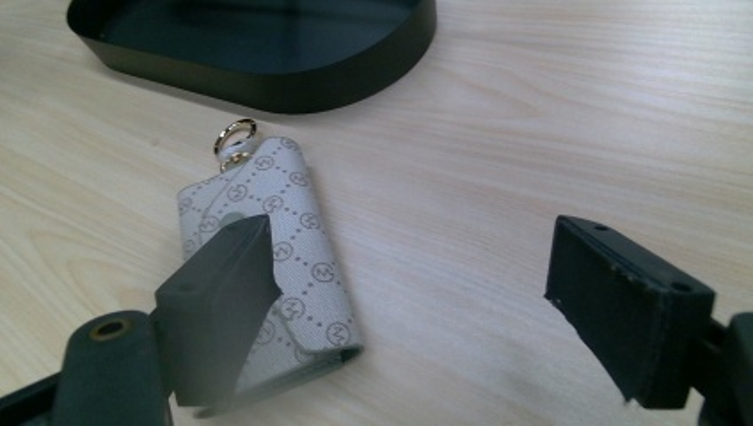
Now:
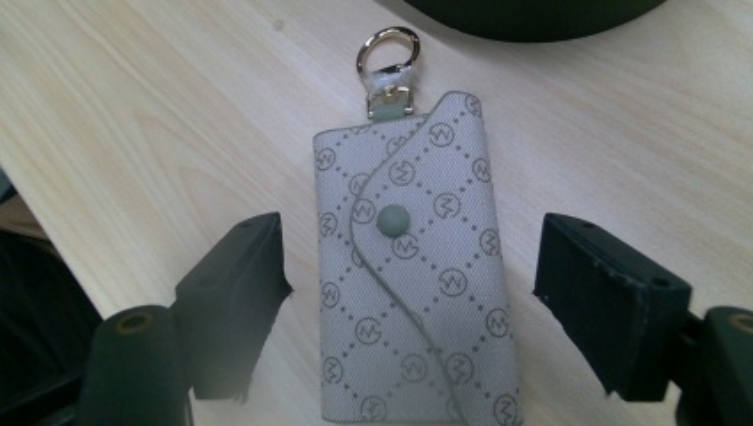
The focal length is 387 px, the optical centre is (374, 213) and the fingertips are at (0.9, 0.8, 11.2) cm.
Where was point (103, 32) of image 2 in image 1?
[4, 182]
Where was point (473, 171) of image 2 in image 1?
[290, 179]
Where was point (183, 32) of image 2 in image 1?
[77, 165]
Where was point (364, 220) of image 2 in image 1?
[210, 230]
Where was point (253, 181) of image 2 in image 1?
[134, 253]
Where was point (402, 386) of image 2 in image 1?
[256, 350]
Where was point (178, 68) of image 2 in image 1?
[70, 190]
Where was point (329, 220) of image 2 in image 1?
[189, 246]
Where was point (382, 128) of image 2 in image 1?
[226, 175]
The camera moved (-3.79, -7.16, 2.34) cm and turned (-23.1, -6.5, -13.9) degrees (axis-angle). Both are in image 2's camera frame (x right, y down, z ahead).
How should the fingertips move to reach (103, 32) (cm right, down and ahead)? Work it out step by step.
In image 1: (4, 182)
Lens distortion: small
Without the rotation = (4, 182) rotated by (23.1, 6.5, 13.9) degrees = (66, -71)
Parallax in y = -71 - 32 = -103 px
Pixels from centre = -71 - 213 = -284 px
Depth = (focal length * move down - pixels from centre * move ahead) / parallax = (387 * (-7.16) - (-284) * 2.34) / (-103) = (-2770.92 - (-664.56)) / (-103) = -2106.36 / (-103) = 20.5 cm
Right of the camera ~ -14.6 cm
Down from the camera ~ -9.7 cm
From the fingertips = (right, down, depth) - fingertips = (-14.6, -9.7, 20.5) - (0.9, 0.8, 11.2) = (-15.5, -10.5, 9.3) cm
Between the fingers? no
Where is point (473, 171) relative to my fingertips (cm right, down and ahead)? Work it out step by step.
In image 1: (290, 179)
Lens distortion: small
Without the rotation = (290, 179) rotated by (23.1, 6.5, 13.9) degrees = (359, -7)
Parallax in y = -7 - 171 = -178 px
Pixels from centre = -7 - 213 = -220 px
Depth = (focal length * move down - pixels from centre * move ahead) / parallax = (387 * (-7.16) - (-220) * 2.34) / (-178) = (-2770.92 - (-514.8)) / (-178) = -2256.12 / (-178) = 12.7 cm
Right of the camera = (x - centre x) * depth / focal length = (473 - 374) * 12.7 / 387 = 3.2 cm
Down from the camera = (y - centre y) * depth / focal length = (171 - 213) * 12.7 / 387 = -1.4 cm
From the fingertips = (right, down, depth) - fingertips = (3.2, -1.4, 12.7) - (0.9, 0.8, 11.2) = (2.3, -2.2, 1.5) cm
Between the fingers? no
